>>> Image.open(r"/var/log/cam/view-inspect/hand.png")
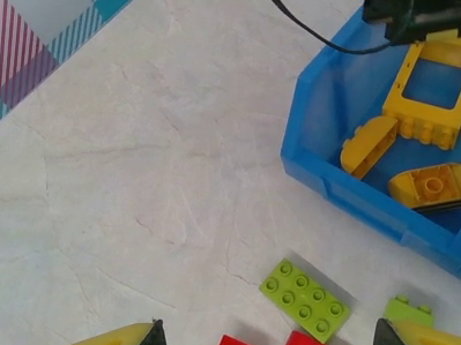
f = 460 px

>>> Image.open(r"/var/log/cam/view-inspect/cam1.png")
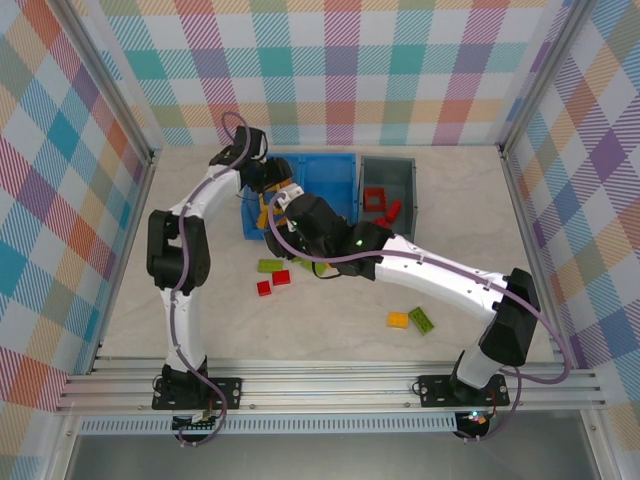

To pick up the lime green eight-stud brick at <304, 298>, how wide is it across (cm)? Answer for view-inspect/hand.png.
about 3.1 cm
